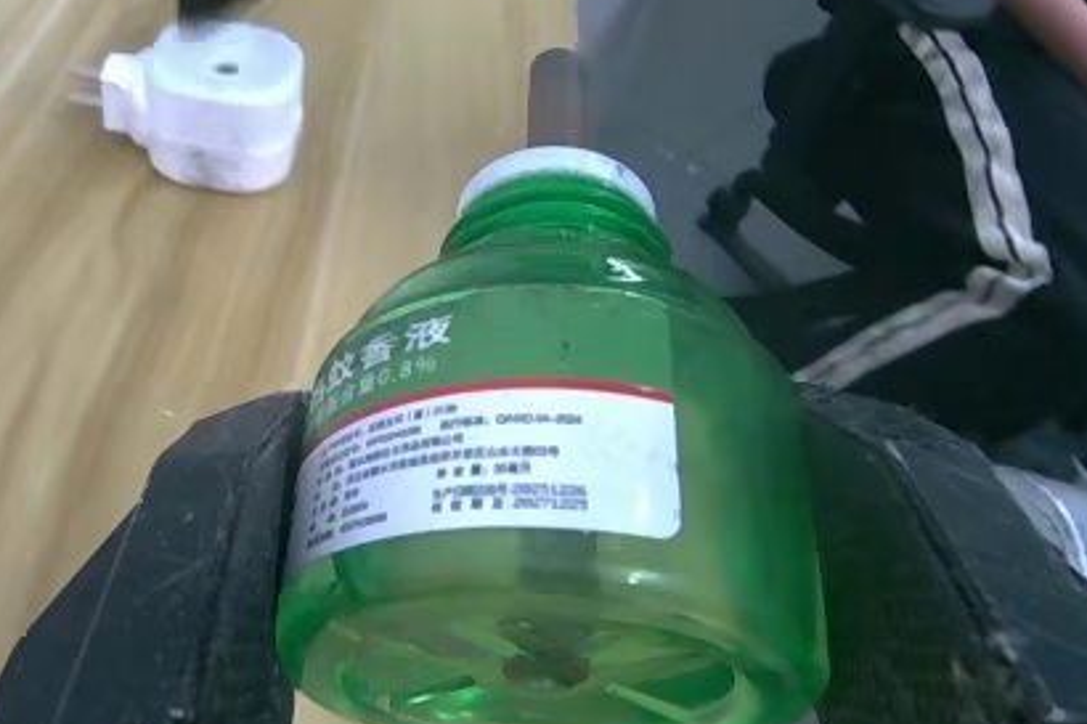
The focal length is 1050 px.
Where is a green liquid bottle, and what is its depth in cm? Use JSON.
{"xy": [552, 552], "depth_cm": 6.5}
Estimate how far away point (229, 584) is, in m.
0.066
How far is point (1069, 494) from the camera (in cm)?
32.0
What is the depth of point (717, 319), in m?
0.082
